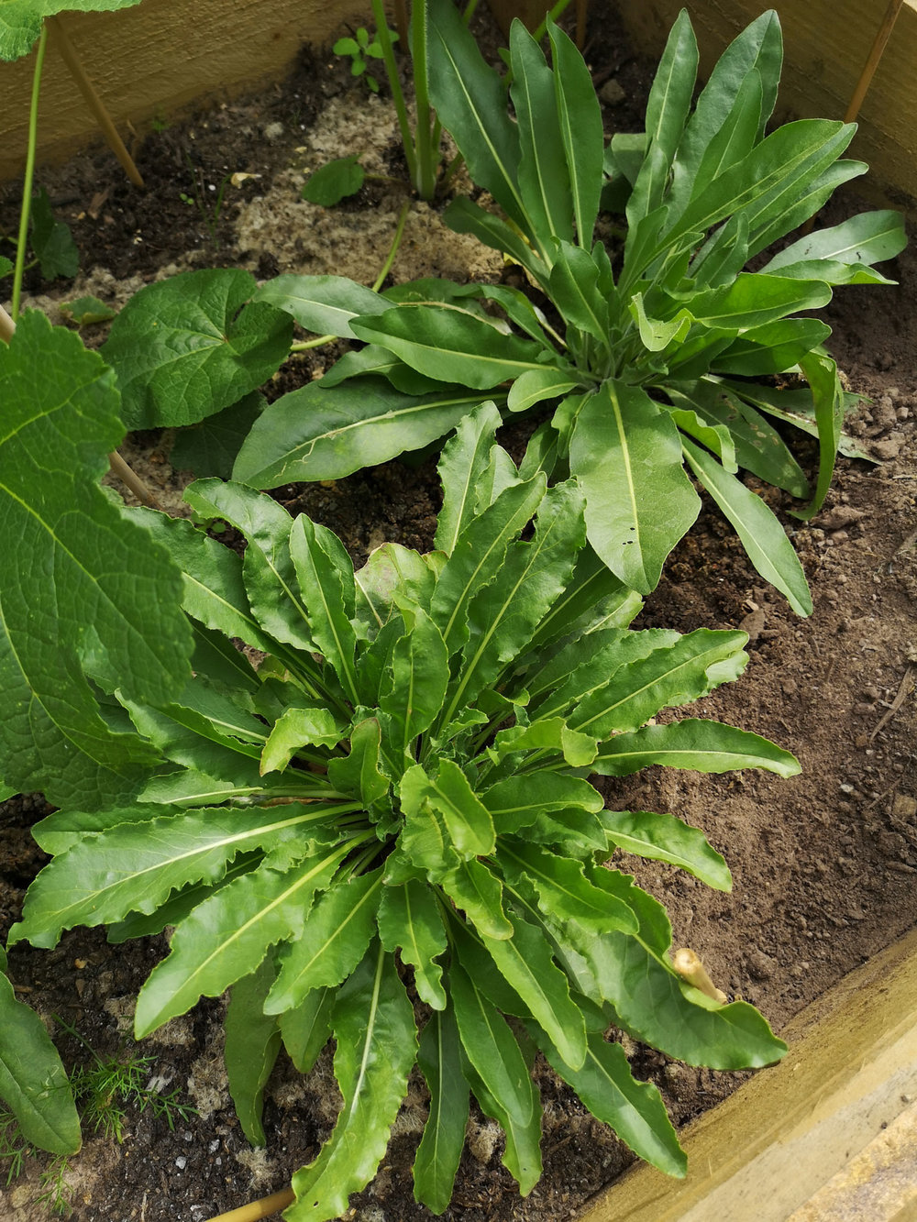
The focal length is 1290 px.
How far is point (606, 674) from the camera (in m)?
0.688
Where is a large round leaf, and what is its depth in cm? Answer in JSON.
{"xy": [193, 347], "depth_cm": 80.3}
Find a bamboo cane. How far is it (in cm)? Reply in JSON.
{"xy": [93, 100], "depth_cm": 83.1}
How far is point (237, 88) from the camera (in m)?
0.941
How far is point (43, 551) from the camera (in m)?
0.538
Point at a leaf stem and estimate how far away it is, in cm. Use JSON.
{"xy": [27, 175], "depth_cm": 70.4}
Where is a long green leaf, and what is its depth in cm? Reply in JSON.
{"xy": [152, 864], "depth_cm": 62.4}
